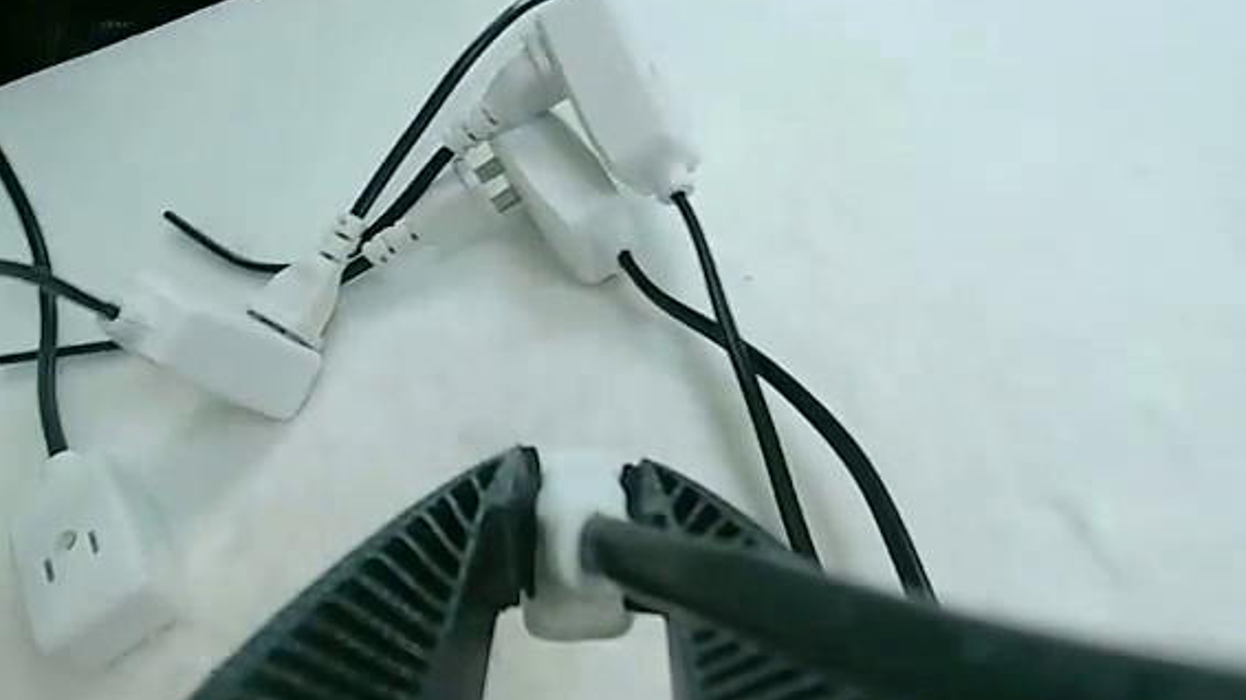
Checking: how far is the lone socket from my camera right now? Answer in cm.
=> 23.4 cm or so.
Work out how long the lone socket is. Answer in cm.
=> I make the lone socket about 5.3 cm.
